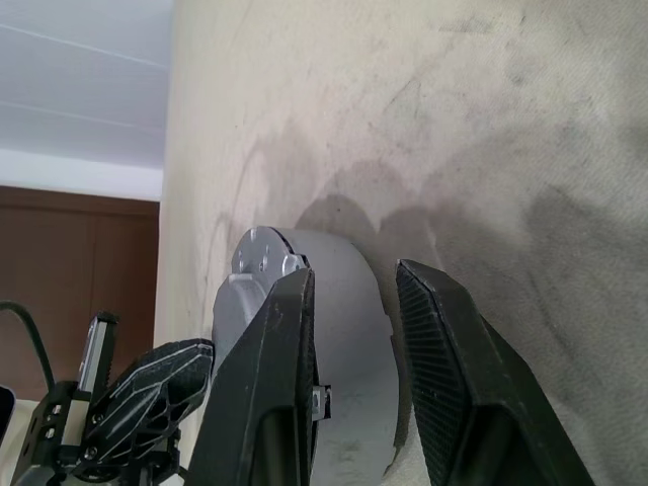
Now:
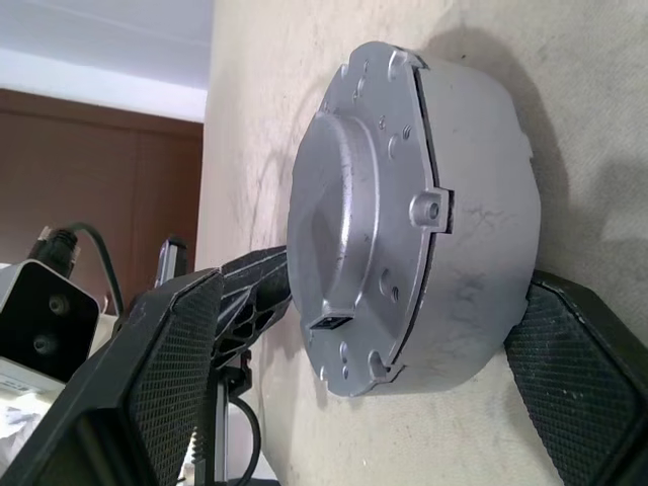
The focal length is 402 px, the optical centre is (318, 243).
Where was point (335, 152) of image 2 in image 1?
moved
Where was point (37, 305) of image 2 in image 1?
out of view
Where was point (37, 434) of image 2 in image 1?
on the gripper
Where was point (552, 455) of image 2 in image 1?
on the gripper
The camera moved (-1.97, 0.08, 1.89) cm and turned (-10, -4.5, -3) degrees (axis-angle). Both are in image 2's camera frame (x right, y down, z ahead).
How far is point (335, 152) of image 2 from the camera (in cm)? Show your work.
In image 1: it moved, so can't triangulate
Depth ~ 9.6 cm
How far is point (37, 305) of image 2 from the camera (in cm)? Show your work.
In image 1: out of view, so can't triangulate
Depth ~ 15.4 cm
